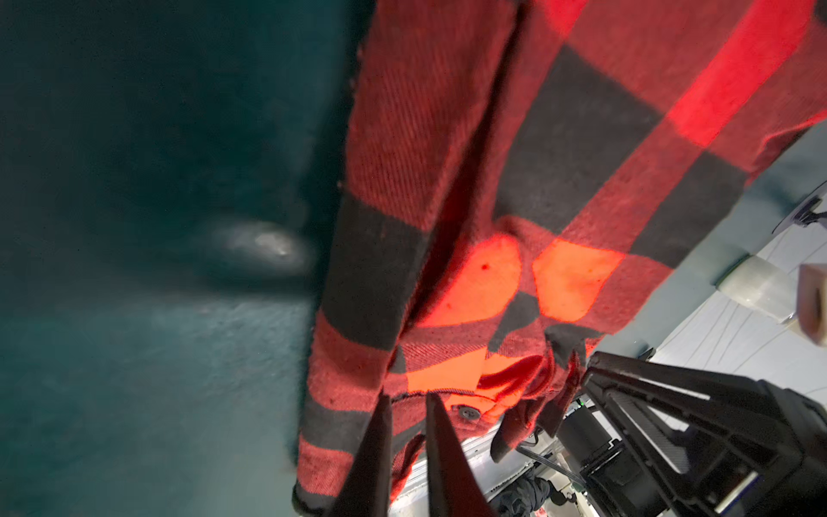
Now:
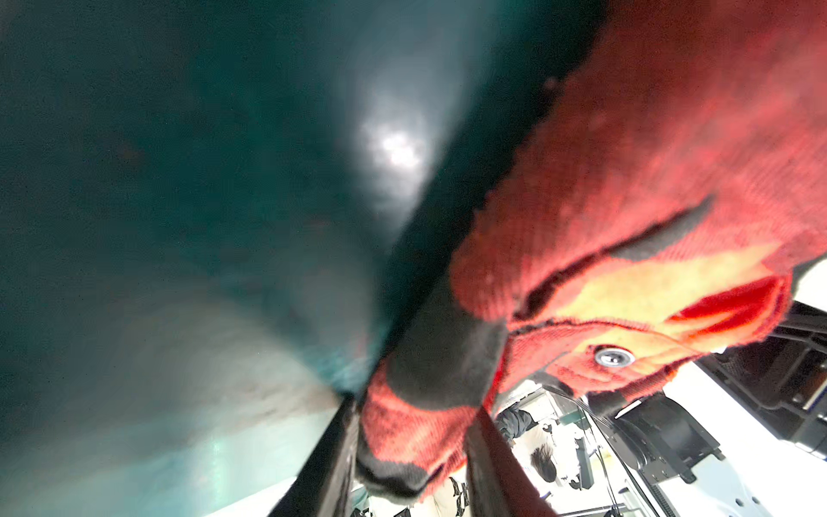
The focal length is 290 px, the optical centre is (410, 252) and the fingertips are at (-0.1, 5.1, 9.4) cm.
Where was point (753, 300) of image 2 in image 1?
[523, 373]
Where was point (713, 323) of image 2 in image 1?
[504, 388]
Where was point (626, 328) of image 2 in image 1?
[459, 394]
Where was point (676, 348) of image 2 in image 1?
[496, 405]
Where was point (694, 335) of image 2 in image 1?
[498, 396]
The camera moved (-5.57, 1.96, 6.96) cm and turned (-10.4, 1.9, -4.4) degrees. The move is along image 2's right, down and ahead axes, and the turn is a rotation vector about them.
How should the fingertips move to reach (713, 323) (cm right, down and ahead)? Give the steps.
In image 1: (504, 388)
Lens distortion: small
With the camera's turn undone = (504, 388) rotated by (10.4, -1.9, 4.4) degrees = (480, 333)
Parallax in x = 480 − 713 = -233 px
Pixels from centre = 480 − 410 = 70 px
Depth = (focal length × move right − pixels from centre × move ahead) ÷ parallax = (290 × (-5.57) − 70 × 6.96) ÷ (-233) = (-1615.3 − 487.2) ÷ (-233) = -2102.5 ÷ (-233) = 9.0 cm
Right of the camera = (x − centre x) × depth ÷ focal length = (713 − 410) × 9.0 ÷ 290 = 9.4 cm
Down from the camera = (y − centre y) × depth ÷ focal length = (323 − 252) × 9.0 ÷ 290 = 2.2 cm
From the fingertips = (right, down, depth) − fingertips = (9.4, 2.2, 9.0) − (-0.1, 5.1, 9.4) = (9.5, -2.9, -0.4) cm
Between the fingers? no
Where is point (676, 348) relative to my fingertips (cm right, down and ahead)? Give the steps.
In image 1: (496, 405)
Lens distortion: small
With the camera's turn undone = (496, 405) rotated by (10.4, -1.9, 4.4) degrees = (471, 347)
Parallax in x = 471 − 676 = -205 px
Pixels from centre = 471 − 410 = 61 px
Depth = (focal length × move right − pixels from centre × move ahead) ÷ parallax = (290 × (-5.57) − 61 × 6.96) ÷ (-205) = (-1615.3 − 424.56) ÷ (-205) = -2039.86 ÷ (-205) = 10.0 cm
Right of the camera ≈ 9.2 cm
Down from the camera ≈ 3.1 cm
From the fingertips = (right, down, depth) − fingertips = (9.2, 3.1, 10.0) − (-0.1, 5.1, 9.4) = (9.3, -2.0, 0.6) cm
Between the fingers? no
